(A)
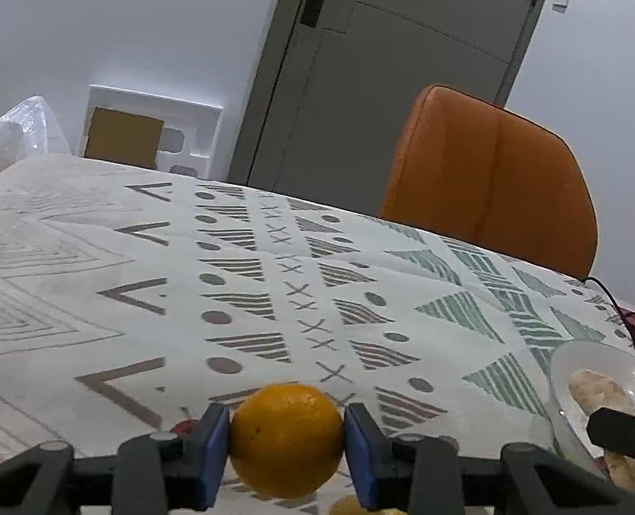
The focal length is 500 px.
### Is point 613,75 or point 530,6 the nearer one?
I'd say point 613,75.

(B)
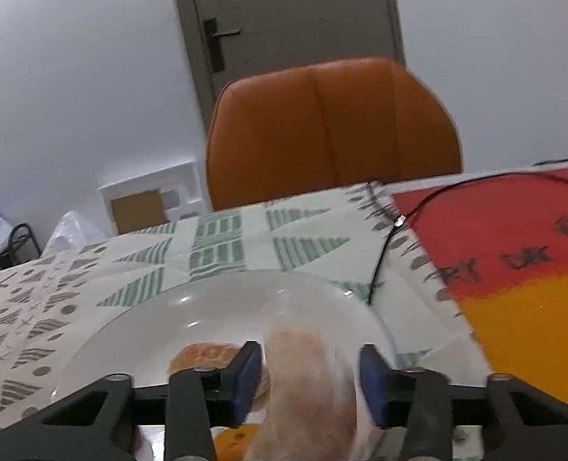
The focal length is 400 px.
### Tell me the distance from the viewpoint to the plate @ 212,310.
It's about 27.7 cm away.

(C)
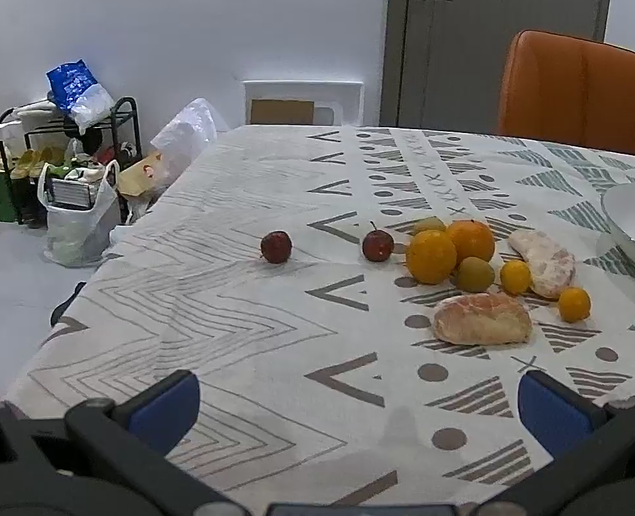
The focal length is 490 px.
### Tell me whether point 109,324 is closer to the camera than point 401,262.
yes

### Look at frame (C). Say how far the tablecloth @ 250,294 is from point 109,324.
I'd say 10.1 cm.

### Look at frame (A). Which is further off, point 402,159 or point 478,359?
Point 402,159.

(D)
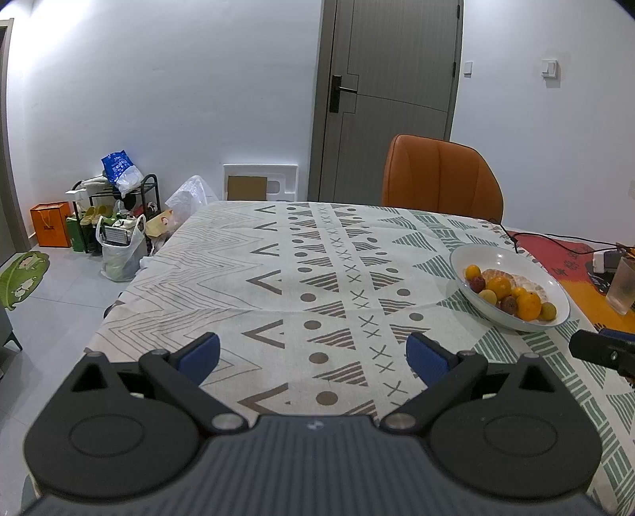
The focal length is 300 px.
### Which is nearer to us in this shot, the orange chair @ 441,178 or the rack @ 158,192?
The orange chair is nearer.

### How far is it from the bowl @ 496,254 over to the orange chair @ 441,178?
Roughly 54.7 cm in a straight line.

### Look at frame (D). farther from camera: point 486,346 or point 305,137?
Point 305,137.

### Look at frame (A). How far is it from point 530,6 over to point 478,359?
They're about 171.2 cm apart.

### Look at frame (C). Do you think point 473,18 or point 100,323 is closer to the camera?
The closer one is point 100,323.

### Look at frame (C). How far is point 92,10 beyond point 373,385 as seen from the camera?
About 137.2 cm further away.

